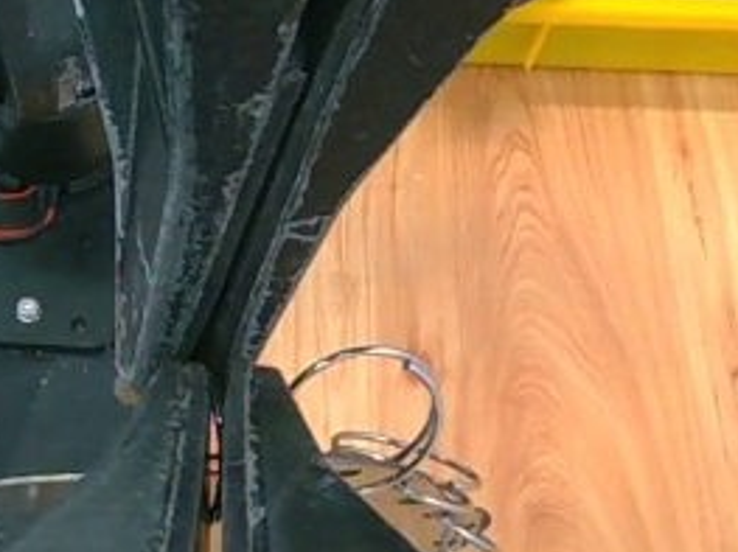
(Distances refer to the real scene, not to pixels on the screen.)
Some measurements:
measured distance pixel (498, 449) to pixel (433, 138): 15 cm
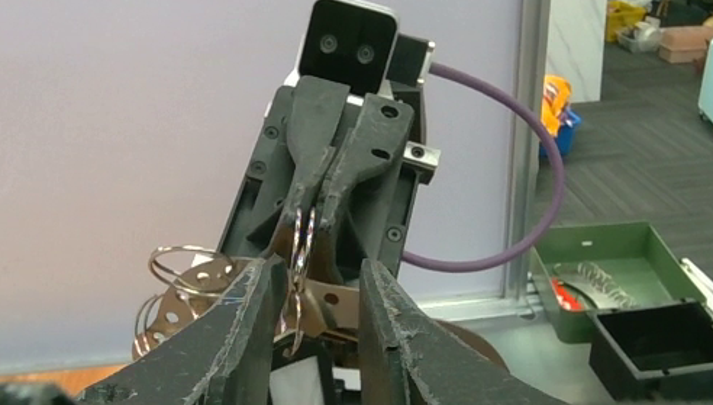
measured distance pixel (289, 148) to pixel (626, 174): 317 cm
